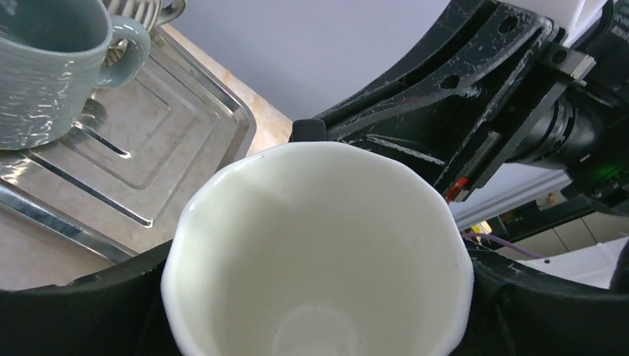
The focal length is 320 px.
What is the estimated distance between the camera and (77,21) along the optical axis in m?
0.205

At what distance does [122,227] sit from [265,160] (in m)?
0.179

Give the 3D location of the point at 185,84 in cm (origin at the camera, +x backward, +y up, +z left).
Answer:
(-36.1, 10.6, 15.2)

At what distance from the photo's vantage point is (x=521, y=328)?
0.067 metres

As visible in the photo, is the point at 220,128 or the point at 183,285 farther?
the point at 220,128

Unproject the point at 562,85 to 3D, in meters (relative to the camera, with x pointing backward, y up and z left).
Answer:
(-0.145, 0.042, -0.111)

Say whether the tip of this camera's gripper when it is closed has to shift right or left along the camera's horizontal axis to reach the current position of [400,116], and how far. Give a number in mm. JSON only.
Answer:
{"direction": "right", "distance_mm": 39}

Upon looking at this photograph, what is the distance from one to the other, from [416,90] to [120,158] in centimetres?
23.4

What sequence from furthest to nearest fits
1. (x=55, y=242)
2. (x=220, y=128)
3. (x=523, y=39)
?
(x=220, y=128), (x=55, y=242), (x=523, y=39)

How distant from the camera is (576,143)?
0.652 ft

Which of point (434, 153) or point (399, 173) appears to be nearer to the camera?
point (399, 173)

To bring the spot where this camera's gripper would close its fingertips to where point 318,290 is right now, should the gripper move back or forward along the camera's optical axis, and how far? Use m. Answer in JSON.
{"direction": "back", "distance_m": 0.022}

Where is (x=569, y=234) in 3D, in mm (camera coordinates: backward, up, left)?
(-2764, -495, -2177)

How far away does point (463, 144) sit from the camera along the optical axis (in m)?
0.164

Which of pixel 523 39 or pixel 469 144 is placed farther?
pixel 469 144

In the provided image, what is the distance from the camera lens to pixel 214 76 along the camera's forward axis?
1.319 feet

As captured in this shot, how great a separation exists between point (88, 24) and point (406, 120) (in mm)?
208

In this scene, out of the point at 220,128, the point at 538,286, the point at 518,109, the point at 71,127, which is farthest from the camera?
the point at 220,128

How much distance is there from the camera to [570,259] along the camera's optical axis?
38.9cm

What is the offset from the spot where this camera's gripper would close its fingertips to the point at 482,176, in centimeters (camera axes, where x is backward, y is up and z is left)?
(-2.2, 2.0, -8.7)

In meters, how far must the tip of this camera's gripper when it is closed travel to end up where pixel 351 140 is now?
0.041

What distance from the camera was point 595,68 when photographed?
0.585 ft

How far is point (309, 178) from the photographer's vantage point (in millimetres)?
118

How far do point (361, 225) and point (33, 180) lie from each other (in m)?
0.217

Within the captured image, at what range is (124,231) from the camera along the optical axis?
0.231m

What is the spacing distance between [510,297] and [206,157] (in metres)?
0.307

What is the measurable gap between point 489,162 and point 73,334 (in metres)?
0.177
